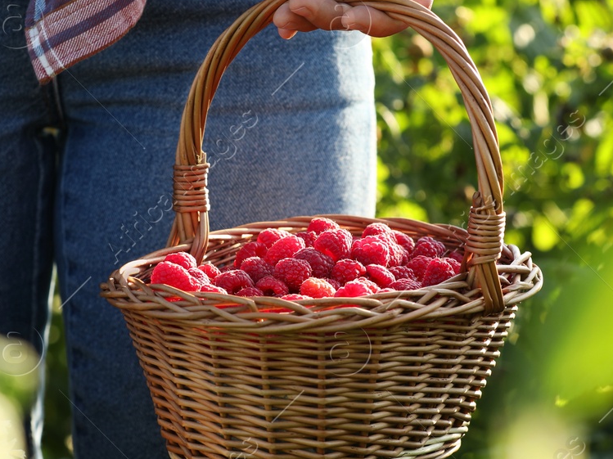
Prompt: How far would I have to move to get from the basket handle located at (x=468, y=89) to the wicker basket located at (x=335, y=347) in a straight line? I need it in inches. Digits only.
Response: 6.8

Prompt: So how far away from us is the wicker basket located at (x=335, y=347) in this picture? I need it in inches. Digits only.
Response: 32.0

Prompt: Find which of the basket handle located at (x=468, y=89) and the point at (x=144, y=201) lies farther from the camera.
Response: point at (x=144, y=201)

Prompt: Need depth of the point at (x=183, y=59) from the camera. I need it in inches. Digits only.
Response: 38.9

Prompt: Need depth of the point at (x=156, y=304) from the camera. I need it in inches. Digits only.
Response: 32.8

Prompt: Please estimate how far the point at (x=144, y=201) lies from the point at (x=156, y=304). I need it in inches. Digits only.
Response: 7.2

